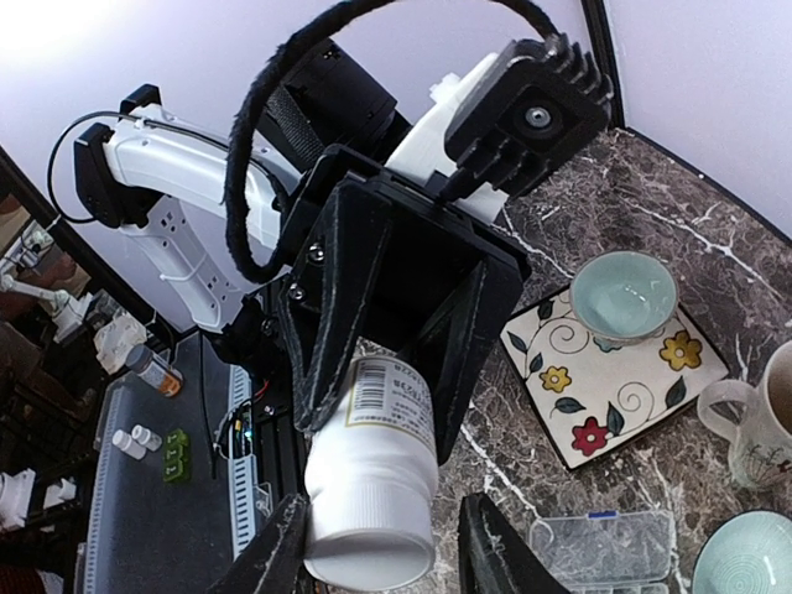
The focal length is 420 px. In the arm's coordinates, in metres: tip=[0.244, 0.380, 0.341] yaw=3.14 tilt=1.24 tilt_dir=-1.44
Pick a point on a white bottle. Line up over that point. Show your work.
White bottle: at (373, 460)
Where the gripper would land: (385, 513)
Error right in the image ≈ 0.004 m
Error up in the image ≈ 0.008 m
Image right, in the arm's axes = (cos(yaw), sin(yaw)) = (cos(3.14), sin(3.14)) = (-1.000, 0.002)
Image up, in the arm's axes = (-sin(yaw), cos(yaw)) = (-0.002, -1.000)
Move = error right × image right + error up × image up = 0.004 × (-1.000, 0.002) + 0.008 × (-0.002, -1.000) = (-0.004, -0.008) m
Goal = tip + move = (0.244, 0.380) + (-0.004, -0.008) = (0.240, 0.372) m
Length of the move = √((-0.004)² + (-0.008)²) = 0.009 m
Lined up already (within 0.02 m)? 0.009 < 0.02, so yes
